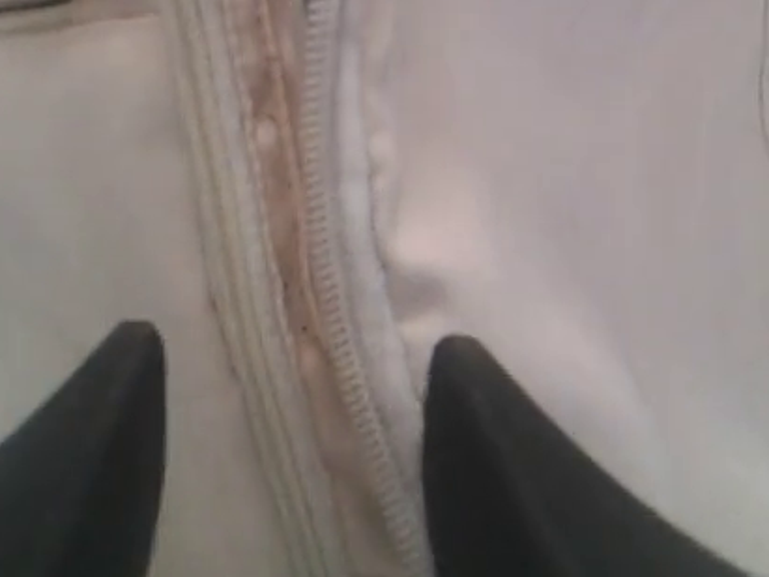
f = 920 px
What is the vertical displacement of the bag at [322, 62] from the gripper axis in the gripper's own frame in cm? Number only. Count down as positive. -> -3.4
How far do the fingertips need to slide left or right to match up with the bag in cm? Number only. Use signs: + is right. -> 0.5
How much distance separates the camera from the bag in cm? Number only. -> 14.8
